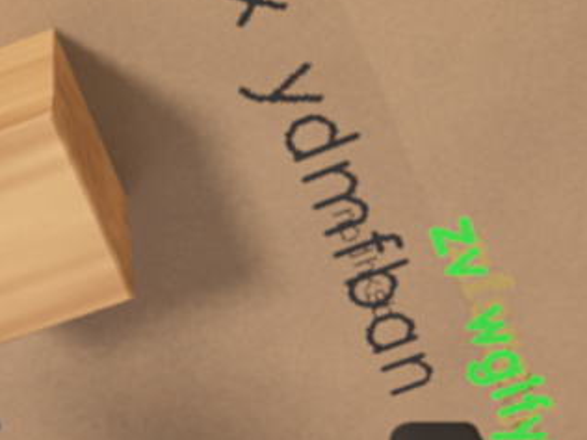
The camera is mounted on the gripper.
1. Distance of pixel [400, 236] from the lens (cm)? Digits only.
22.6
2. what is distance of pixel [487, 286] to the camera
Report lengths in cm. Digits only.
23.2
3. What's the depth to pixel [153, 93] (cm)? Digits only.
21.1
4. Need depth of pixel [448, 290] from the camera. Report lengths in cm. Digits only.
23.1
